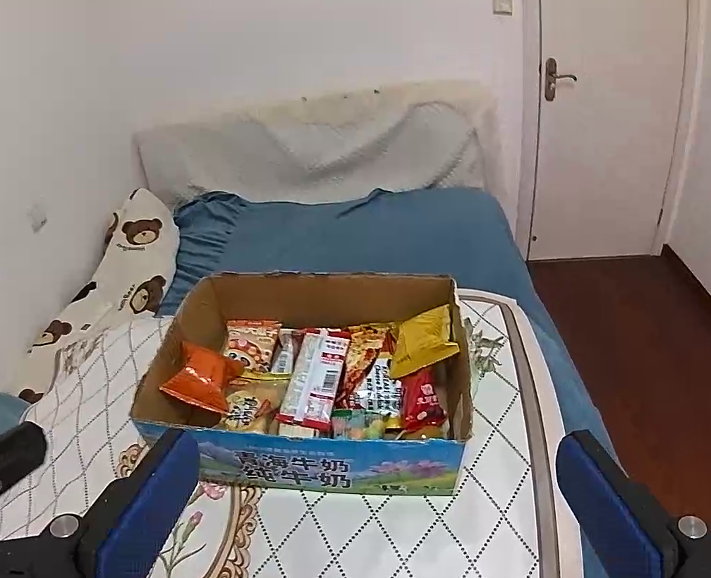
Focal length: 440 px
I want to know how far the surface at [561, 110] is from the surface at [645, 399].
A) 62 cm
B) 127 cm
B)

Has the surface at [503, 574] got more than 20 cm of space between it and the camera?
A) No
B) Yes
B)

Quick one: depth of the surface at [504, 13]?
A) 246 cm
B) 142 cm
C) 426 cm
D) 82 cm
B)

